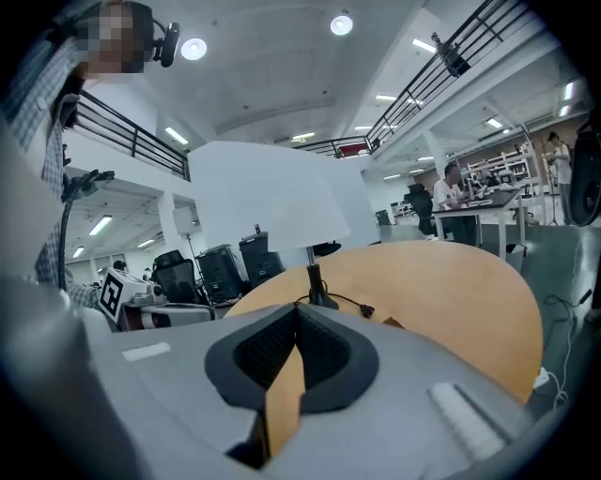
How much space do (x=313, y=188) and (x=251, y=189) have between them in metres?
2.678

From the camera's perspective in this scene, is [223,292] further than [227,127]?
No

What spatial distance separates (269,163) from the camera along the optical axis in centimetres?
266.8

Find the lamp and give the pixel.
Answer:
(268, 203)

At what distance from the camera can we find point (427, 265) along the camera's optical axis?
37.0 centimetres

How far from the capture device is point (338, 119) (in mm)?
4962

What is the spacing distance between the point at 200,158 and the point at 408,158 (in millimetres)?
6329

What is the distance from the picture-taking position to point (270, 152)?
2.665 meters

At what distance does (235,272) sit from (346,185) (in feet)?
9.219

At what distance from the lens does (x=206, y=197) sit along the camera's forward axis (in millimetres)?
2623

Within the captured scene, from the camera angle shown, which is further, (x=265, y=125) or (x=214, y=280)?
(x=265, y=125)

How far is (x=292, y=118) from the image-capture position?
4.938 m

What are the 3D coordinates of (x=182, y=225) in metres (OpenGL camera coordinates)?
(-1.621, 0.151, -1.648)

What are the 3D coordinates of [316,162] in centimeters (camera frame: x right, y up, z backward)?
(38.2, 155.0, -275.7)

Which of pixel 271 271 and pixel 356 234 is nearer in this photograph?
pixel 271 271

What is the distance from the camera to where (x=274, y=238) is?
292 millimetres

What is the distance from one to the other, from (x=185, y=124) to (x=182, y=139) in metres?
1.374

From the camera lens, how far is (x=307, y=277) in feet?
2.103
